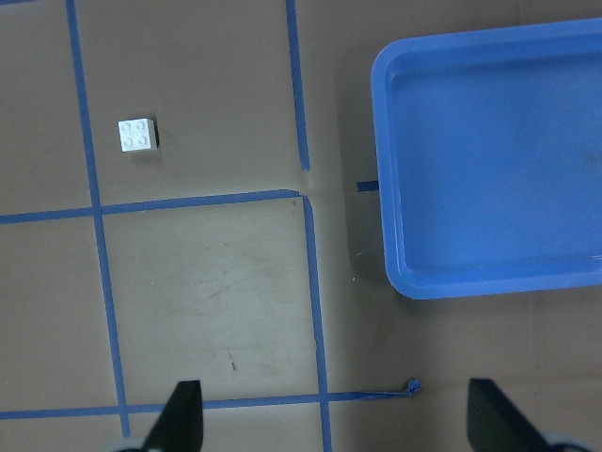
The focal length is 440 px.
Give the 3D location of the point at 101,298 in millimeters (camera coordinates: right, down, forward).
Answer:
(-237, 82, 510)

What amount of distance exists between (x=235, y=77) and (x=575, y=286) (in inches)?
16.58

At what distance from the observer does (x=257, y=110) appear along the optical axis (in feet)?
1.571

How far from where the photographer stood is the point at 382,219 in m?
0.454

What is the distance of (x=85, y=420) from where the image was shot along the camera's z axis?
1.730 ft

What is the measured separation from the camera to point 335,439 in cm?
51.4

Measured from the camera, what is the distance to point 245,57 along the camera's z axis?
0.474 meters

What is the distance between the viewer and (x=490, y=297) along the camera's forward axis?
48.7 centimetres

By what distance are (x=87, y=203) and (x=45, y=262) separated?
87 millimetres

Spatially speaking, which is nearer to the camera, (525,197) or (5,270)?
(525,197)

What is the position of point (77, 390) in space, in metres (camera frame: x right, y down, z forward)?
(-0.272, 0.195, 0.524)

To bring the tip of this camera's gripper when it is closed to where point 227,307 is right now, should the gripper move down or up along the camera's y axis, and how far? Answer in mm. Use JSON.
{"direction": "down", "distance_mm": 34}

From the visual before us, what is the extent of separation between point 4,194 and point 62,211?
7.2 cm

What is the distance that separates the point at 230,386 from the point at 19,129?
15.04 inches

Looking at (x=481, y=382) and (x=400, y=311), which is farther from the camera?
(x=400, y=311)

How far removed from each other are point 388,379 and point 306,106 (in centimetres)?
32.2

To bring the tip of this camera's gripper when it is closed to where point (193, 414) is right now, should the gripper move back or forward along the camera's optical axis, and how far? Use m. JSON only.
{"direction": "back", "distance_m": 0.027}

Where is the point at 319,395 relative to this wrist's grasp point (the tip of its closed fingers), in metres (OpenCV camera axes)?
(0.006, 0.137, 0.349)

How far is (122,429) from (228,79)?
1.414 feet

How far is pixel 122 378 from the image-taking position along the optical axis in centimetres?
52.0

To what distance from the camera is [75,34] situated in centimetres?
48.1

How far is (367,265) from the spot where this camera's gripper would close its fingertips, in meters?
0.336

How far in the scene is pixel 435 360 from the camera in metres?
0.498

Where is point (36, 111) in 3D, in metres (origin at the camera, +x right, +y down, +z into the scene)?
(-0.302, -0.131, 0.491)

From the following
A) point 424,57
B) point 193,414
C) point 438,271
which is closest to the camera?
point 193,414

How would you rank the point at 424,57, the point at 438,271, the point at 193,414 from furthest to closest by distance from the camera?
the point at 438,271
the point at 424,57
the point at 193,414
